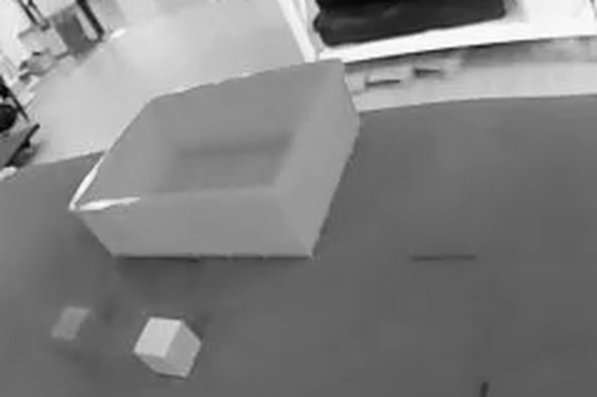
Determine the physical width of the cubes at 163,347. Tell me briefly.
46 mm or so.
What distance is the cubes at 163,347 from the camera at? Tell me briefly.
Maybe 345 mm.
